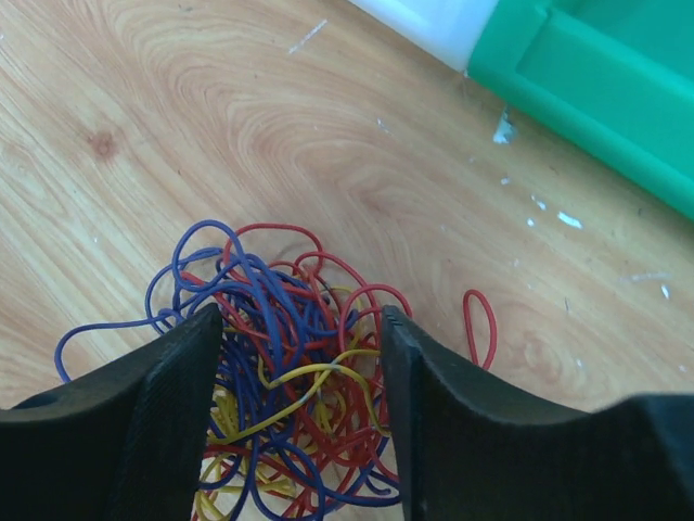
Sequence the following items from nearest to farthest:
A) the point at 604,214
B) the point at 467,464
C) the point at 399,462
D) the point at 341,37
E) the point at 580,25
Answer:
the point at 467,464
the point at 399,462
the point at 580,25
the point at 604,214
the point at 341,37

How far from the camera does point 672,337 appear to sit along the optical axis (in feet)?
0.525

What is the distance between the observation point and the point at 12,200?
0.679 ft

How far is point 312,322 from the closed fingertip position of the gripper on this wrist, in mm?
15

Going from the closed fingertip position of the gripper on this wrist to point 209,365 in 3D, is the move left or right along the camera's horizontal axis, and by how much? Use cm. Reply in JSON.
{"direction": "left", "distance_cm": 2.5}

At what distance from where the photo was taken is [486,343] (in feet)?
0.548

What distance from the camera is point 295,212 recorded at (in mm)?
187

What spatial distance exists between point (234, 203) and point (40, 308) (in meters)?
0.097

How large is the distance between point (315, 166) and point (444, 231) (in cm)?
5.8

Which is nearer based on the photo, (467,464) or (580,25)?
(467,464)

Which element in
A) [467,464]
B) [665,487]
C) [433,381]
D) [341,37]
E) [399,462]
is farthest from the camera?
[341,37]

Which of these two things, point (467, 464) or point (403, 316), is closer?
point (467, 464)

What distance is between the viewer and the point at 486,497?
61 mm

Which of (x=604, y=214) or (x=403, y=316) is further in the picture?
(x=604, y=214)

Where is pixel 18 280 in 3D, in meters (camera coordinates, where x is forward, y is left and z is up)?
(0.198, 0.146, -0.009)

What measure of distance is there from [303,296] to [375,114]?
8.1 cm

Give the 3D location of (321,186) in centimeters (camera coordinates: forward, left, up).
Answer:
(18.8, 1.1, 3.0)

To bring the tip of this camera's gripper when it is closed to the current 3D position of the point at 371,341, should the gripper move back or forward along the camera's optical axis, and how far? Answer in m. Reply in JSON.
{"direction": "forward", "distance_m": 0.020}

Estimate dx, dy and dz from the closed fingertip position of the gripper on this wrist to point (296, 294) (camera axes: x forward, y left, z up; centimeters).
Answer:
(1.9, 0.4, 0.6)

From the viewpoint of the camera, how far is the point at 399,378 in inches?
4.49

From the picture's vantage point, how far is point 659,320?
0.161 m

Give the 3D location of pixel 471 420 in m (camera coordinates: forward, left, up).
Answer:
(0.064, -0.017, -0.022)

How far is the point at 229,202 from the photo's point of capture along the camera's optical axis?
19.2cm

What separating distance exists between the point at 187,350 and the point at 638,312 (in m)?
0.147

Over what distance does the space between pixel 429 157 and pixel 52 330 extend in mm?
172

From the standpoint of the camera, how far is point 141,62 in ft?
0.700

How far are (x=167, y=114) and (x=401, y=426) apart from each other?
169 mm
